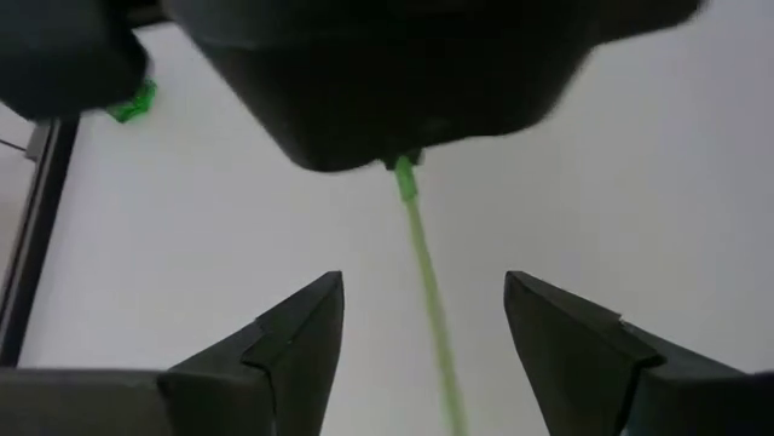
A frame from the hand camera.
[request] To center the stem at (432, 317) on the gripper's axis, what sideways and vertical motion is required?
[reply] right by 22 mm and down by 117 mm
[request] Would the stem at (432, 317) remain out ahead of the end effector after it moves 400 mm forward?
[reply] no
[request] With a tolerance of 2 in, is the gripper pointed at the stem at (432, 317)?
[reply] no
